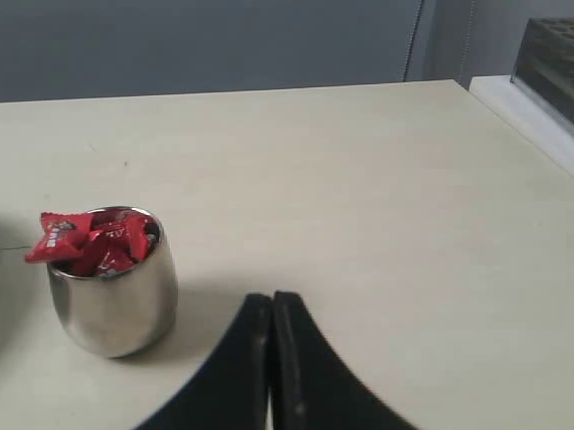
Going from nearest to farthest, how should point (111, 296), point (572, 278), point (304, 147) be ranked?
point (111, 296) → point (572, 278) → point (304, 147)

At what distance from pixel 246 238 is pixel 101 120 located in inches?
11.45

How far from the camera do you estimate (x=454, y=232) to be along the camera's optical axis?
0.43m

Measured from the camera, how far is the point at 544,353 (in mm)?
333

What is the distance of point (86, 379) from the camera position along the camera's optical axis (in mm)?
307

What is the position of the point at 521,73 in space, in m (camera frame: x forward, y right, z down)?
(0.638, 0.298, -0.180)

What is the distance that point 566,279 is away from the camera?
1.273 feet

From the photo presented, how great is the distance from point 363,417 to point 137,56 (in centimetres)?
85.8

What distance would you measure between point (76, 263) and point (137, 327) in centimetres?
5.2

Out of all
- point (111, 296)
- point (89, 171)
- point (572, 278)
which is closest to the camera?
point (111, 296)

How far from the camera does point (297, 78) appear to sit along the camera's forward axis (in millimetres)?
933

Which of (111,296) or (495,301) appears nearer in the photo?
(111,296)

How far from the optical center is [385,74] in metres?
0.98

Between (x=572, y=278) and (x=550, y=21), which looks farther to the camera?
(x=550, y=21)

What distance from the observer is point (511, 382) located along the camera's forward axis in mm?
315

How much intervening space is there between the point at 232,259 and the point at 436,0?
2.432ft

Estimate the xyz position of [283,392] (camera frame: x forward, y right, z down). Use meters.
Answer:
(0.081, -0.001, 0.028)

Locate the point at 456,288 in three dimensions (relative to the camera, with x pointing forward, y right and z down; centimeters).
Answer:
(37.6, 12.6, 5.5)

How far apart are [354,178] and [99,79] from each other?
555 millimetres

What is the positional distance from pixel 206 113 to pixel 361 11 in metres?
0.43

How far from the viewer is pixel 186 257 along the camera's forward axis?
39.5cm

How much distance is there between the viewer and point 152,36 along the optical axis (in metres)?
0.81

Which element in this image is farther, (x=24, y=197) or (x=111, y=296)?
(x=24, y=197)
